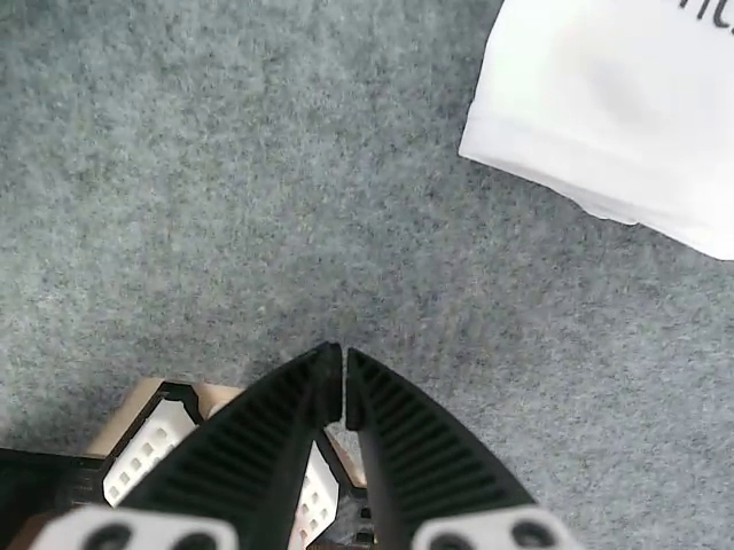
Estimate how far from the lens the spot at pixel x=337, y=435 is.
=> About 10.0 inches
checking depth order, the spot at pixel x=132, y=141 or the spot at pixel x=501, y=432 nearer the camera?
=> The spot at pixel x=132, y=141
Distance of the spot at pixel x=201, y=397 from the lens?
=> About 9.7 inches
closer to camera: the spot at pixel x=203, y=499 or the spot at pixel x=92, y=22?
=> The spot at pixel x=203, y=499
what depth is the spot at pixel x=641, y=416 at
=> About 9.6 inches
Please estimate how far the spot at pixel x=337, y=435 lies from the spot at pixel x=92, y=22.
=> About 7.9 inches
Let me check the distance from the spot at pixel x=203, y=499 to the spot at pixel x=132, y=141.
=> About 6.3 inches
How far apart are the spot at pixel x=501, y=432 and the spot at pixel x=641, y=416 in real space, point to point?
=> About 2.5 inches
